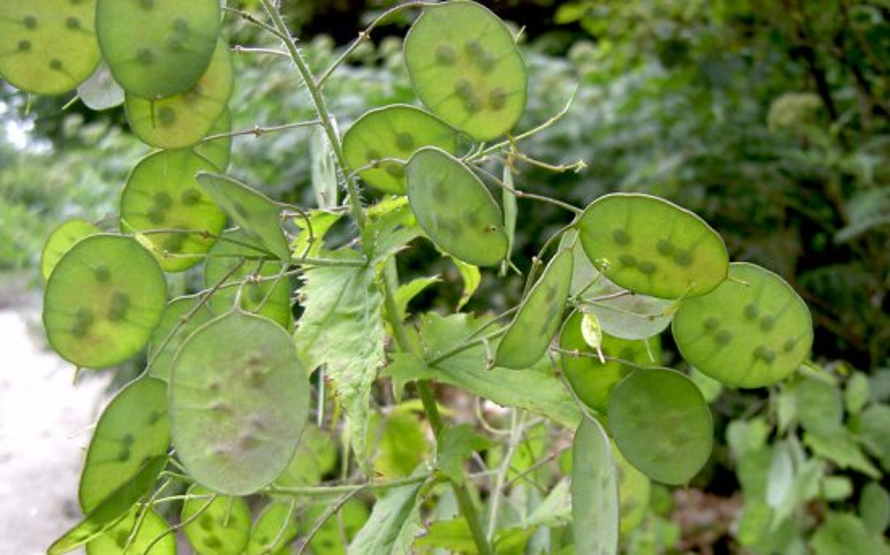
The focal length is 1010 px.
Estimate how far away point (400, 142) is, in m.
0.307
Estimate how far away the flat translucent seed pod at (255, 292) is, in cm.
32.5
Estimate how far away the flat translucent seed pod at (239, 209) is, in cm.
25.4
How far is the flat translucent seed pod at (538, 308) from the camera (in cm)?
25.2
